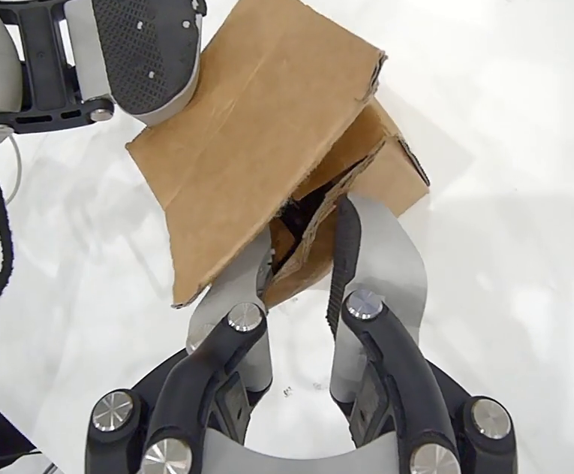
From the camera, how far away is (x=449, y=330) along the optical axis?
0.158 m

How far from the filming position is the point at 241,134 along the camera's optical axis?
11.3cm

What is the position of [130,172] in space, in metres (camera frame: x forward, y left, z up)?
(0.245, 0.106, 0.043)

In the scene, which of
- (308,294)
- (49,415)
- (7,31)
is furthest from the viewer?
(49,415)

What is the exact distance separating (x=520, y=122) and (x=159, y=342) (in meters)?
0.233

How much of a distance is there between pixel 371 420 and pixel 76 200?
0.265 m

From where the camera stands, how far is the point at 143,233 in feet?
0.787

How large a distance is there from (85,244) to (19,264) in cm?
8.0

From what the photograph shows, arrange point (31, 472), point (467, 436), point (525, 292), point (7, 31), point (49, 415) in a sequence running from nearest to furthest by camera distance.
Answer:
point (467, 436) < point (7, 31) < point (525, 292) < point (49, 415) < point (31, 472)

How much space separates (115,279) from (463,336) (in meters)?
0.216

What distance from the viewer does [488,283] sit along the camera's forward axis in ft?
0.493

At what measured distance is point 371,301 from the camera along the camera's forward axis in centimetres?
8.7

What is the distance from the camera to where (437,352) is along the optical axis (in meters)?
0.160

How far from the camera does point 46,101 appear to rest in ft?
0.411

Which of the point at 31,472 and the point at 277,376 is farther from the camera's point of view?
the point at 31,472

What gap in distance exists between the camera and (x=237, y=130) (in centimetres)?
11.4

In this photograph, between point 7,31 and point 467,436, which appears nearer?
point 467,436

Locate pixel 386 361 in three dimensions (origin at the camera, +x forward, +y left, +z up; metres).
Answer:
(0.076, -0.020, -0.027)

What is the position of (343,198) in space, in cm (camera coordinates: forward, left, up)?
(12.2, -1.8, 1.3)

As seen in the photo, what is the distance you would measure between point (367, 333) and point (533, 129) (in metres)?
0.126

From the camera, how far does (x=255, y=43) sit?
115mm

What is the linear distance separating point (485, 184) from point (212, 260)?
0.120m
